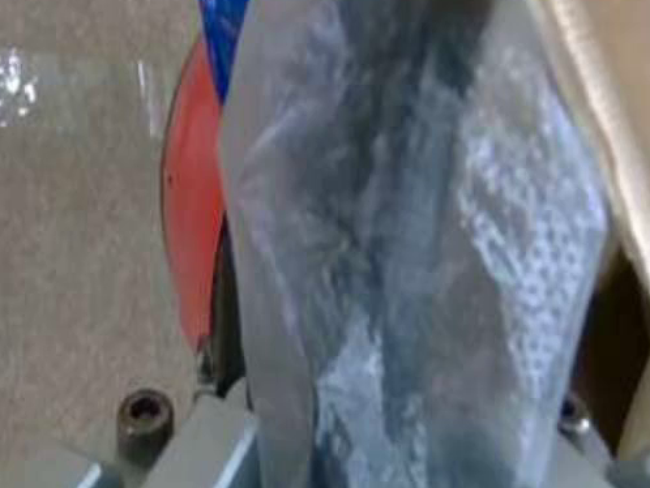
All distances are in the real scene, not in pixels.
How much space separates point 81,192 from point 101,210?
0.052 ft

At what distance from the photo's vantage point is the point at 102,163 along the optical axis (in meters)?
0.42

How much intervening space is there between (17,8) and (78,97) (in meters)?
0.06

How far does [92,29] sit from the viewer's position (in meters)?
0.42

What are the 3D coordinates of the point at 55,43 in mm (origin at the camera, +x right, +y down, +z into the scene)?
(-182, -102, 409)

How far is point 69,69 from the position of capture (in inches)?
16.22

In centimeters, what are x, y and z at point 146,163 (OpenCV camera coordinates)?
(-12.5, -4.2, 43.5)

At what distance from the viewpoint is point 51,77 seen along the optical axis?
40.6 cm

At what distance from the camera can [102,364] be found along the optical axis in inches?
16.09

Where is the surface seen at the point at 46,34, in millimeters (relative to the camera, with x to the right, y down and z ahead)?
(-187, -106, 406)

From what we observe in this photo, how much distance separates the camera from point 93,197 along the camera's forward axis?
41.4 centimetres

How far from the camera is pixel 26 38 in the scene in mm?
399

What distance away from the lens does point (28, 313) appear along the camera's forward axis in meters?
0.39

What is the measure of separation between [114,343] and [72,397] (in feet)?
0.12

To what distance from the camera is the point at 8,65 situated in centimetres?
39.2
